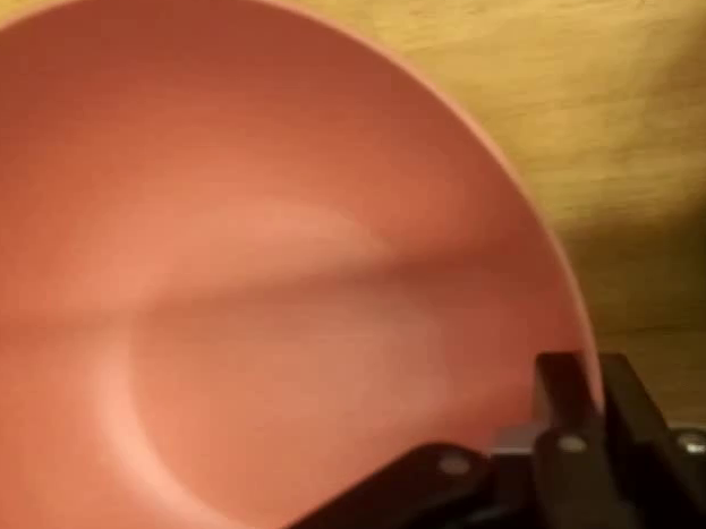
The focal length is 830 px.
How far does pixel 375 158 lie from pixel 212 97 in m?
0.038

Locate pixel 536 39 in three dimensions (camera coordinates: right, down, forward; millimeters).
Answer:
(49, -60, 224)

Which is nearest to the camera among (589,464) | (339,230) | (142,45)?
(589,464)

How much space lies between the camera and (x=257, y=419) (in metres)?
0.228

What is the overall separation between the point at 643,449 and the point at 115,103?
133 millimetres

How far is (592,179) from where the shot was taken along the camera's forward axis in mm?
224

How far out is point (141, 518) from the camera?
223mm

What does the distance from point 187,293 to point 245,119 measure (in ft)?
0.177

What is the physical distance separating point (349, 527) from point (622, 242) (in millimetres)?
147

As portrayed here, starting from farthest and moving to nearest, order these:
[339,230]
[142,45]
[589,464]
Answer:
[339,230] → [142,45] → [589,464]

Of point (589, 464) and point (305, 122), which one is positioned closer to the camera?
point (589, 464)

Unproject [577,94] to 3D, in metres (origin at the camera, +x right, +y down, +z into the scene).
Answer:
(0.061, -0.046, 0.223)

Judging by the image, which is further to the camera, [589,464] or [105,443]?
[105,443]

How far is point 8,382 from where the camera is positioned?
0.213 meters

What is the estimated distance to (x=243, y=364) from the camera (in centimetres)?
22.8

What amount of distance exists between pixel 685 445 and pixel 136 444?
15.5 centimetres

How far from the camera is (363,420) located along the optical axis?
0.222 meters

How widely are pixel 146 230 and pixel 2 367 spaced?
0.159ft

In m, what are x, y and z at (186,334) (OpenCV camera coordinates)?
(-0.044, 0.019, 0.228)

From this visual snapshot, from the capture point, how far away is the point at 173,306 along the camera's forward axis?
0.227 meters

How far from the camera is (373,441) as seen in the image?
22.1cm

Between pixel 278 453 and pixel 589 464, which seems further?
pixel 278 453

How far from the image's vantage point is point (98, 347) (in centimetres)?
22.6
